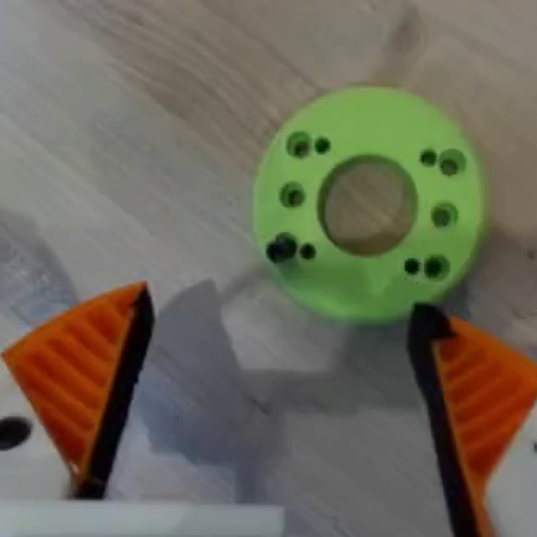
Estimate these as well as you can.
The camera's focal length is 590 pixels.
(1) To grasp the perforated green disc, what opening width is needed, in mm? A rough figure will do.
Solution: 86
